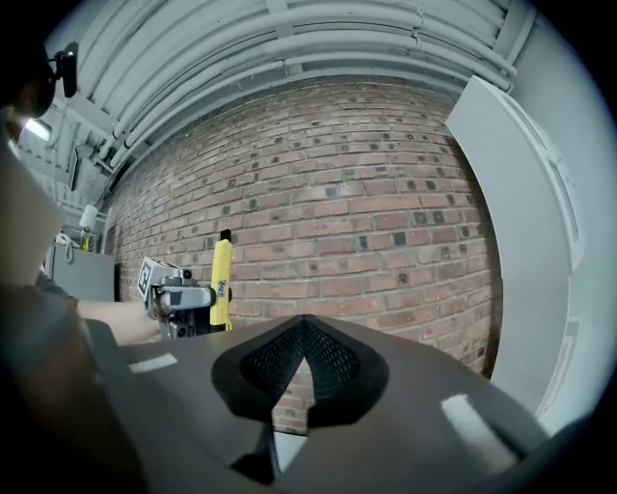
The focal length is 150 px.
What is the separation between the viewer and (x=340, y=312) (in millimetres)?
386

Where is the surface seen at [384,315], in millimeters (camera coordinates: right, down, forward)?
(214, 202, 365)

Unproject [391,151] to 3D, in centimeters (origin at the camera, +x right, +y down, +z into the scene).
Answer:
(30.8, -34.8, 44.5)

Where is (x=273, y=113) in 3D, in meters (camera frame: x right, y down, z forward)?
(-0.181, -0.668, 0.577)

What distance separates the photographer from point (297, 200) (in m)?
0.463

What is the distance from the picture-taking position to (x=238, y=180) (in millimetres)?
519

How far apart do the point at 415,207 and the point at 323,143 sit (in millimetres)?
406

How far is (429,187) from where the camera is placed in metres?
0.402

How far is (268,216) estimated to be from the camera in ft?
1.537

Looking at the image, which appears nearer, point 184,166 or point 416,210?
point 416,210

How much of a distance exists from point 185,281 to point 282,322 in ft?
0.816

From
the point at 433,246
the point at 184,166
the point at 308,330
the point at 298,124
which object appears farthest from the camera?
the point at 184,166

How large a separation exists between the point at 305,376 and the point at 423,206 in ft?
2.173

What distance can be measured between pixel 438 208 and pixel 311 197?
431 millimetres

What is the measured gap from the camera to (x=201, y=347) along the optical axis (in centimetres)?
4.7

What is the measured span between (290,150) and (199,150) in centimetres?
58.2

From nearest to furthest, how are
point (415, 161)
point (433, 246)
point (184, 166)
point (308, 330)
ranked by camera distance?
point (308, 330) < point (433, 246) < point (415, 161) < point (184, 166)

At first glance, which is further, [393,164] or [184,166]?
[184,166]

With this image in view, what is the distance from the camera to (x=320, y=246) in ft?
1.400

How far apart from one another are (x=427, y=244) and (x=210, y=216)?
0.778 meters

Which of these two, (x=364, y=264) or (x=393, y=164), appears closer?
(x=364, y=264)

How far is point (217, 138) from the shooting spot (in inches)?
24.02

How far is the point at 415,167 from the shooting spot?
0.422 metres
